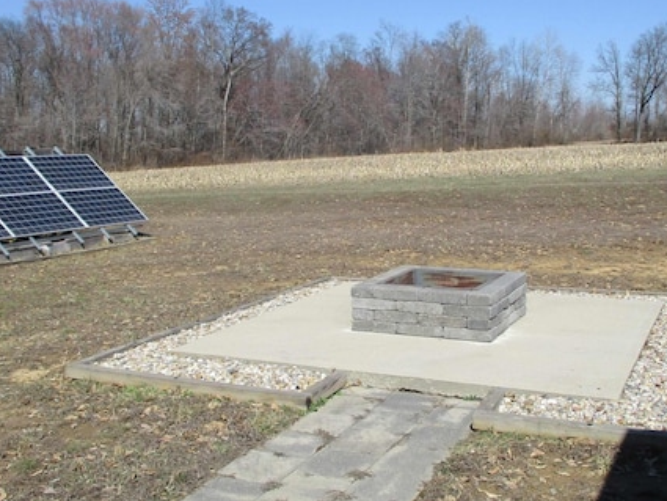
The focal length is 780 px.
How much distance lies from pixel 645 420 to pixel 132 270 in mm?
9035

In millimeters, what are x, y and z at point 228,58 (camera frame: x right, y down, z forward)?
(-7650, -13930, 56537)

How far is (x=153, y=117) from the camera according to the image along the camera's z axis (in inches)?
2101

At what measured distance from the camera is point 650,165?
29545 millimetres

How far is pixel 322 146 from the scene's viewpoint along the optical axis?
58354 millimetres

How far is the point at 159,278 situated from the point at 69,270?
1961 millimetres

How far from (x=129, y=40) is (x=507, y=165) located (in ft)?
108

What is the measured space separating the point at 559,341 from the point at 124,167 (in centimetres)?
4394

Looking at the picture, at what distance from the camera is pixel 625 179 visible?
24.0 meters

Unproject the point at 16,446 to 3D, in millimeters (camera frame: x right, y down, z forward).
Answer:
(-2101, 1300, 5154)

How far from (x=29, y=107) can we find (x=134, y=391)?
49149mm

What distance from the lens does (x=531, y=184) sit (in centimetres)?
2356

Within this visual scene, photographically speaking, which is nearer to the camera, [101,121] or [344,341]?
[344,341]

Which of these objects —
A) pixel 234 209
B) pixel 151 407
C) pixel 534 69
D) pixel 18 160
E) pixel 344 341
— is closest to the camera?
pixel 151 407

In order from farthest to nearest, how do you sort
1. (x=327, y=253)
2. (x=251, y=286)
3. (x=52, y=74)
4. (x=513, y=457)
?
(x=52, y=74) > (x=327, y=253) > (x=251, y=286) > (x=513, y=457)

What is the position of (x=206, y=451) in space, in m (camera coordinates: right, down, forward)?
(-0.81, 1.28, 4.97)

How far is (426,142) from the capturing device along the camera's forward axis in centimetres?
6133

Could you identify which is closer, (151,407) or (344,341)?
(151,407)

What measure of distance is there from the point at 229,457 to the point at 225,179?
28080 millimetres

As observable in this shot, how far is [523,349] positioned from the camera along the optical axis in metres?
6.94

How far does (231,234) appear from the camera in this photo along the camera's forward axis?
55.0 ft

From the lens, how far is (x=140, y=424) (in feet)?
18.1

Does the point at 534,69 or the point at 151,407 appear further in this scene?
the point at 534,69
